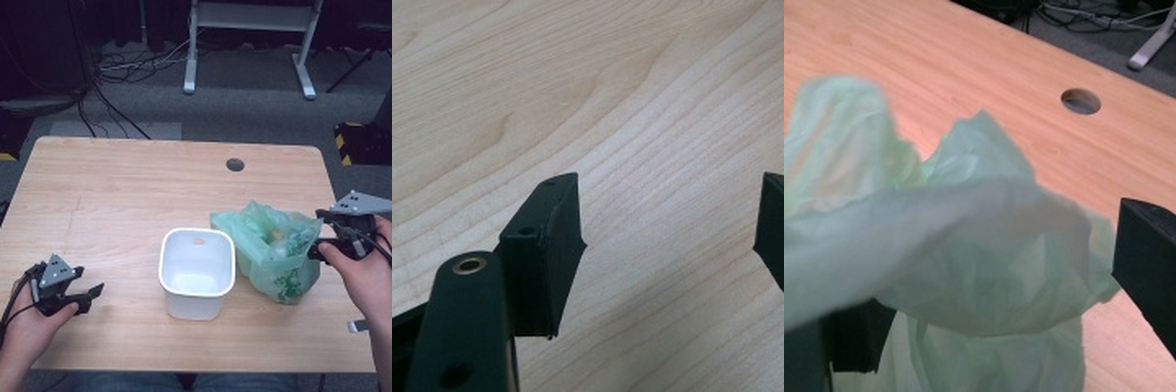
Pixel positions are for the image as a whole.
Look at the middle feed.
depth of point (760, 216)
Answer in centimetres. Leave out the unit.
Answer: 10.0
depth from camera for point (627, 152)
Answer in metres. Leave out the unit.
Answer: 0.162
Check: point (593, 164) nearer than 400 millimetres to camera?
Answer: Yes.
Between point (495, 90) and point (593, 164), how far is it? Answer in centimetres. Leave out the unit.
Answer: 7.2
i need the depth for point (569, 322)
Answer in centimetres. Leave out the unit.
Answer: 12.8
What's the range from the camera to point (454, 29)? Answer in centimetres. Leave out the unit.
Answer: 22.5
